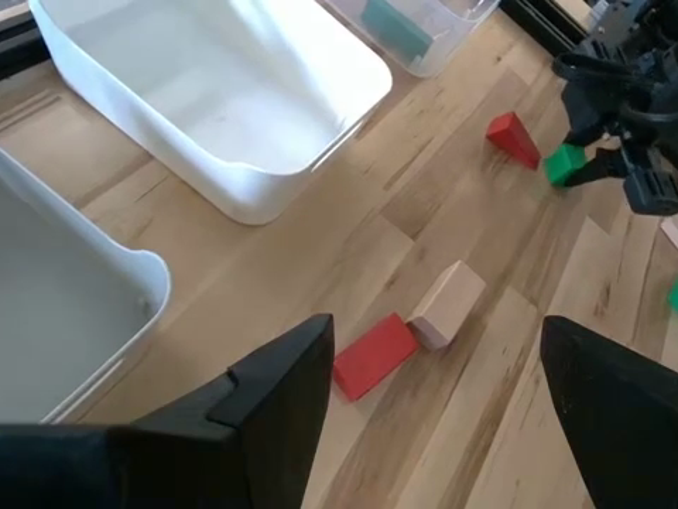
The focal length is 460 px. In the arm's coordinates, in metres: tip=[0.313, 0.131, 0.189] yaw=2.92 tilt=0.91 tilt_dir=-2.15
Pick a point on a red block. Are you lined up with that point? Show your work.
Red block: pixel (383, 347)
Where the gripper would land if lowered straight down: (281, 437)
Gap right in the image ≈ 0.058 m
Gap up in the image ≈ 0.059 m
Image right, in the arm's axes = (cos(yaw), sin(yaw)) = (cos(2.92), sin(2.92)) = (-0.976, 0.220)
Image up, in the arm's axes = (-sin(yaw), cos(yaw)) = (-0.220, -0.976)
Move = gap right · image right + gap up · image up = 0.058 · (-0.976, 0.220) + 0.059 · (-0.220, -0.976) = (-0.070, -0.045) m
Target = tip + move = (0.313, 0.131) + (-0.070, -0.045) = (0.243, 0.086) m
Length of the move = √((-0.070)² + (-0.045)²) = 0.083 m
Lined up (within 0.02 m)? 0.083 ≥ 0.02, so no
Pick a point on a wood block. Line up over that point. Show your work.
Wood block: pixel (449, 299)
Where the gripper would land if lowered straight down: (281, 437)
Gap right in the image ≈ 0.103 m
Gap up in the image ≈ 0.097 m
Image right, in the arm's axes = (cos(yaw), sin(yaw)) = (cos(2.92), sin(2.92)) = (-0.976, 0.220)
Image up, in the arm's axes = (-sin(yaw), cos(yaw)) = (-0.220, -0.976)
Move = gap right · image right + gap up · image up = 0.103 · (-0.976, 0.220) + 0.097 · (-0.220, -0.976) = (-0.122, -0.072) m
Target = tip + move = (0.313, 0.131) + (-0.122, -0.072) = (0.191, 0.059) m
Length of the move = √((-0.122)² + (-0.072)²) = 0.142 m
Lined up already (within 0.02 m)? 0.142 ≥ 0.02, so no
